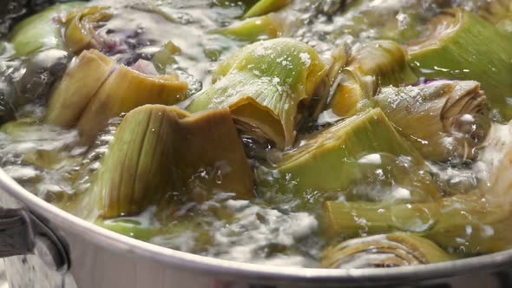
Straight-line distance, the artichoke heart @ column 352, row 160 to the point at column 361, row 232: 32 mm.
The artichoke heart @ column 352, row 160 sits 365 mm from the camera.
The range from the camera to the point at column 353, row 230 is 345 mm.
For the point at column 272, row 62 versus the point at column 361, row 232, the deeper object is the point at column 272, row 62.
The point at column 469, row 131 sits 390 mm from the camera.
